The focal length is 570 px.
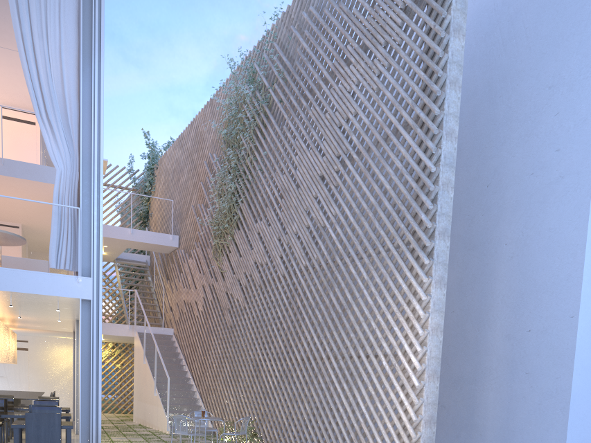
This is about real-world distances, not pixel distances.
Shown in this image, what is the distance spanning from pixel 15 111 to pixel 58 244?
146 inches

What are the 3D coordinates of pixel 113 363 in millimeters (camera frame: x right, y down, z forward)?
(-3182, 2326, 9875)

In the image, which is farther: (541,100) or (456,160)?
(456,160)

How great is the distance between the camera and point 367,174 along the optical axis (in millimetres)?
4581

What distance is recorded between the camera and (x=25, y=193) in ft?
22.4

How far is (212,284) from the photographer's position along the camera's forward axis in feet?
23.9

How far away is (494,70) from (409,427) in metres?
3.05

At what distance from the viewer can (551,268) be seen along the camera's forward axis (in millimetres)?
4109

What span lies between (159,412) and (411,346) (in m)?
4.14

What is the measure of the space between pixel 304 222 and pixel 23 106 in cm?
425

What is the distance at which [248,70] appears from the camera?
275 inches

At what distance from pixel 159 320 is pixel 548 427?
6845 millimetres

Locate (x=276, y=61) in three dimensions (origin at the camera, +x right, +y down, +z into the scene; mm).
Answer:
(-166, -1379, 6366)

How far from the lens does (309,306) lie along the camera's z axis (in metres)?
5.04

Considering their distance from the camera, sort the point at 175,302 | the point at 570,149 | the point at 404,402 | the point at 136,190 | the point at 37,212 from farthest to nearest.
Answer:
the point at 136,190 > the point at 175,302 > the point at 37,212 > the point at 570,149 > the point at 404,402

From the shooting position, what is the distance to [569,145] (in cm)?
427

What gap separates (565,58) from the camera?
4528 mm

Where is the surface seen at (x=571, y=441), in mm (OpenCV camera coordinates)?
(1863, 1386, 3555)

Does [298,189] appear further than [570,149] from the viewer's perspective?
Yes

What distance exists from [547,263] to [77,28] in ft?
12.6

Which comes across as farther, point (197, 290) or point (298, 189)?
point (197, 290)

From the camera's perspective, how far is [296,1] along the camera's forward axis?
6.31 meters

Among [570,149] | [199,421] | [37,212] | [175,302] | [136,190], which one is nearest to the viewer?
[570,149]
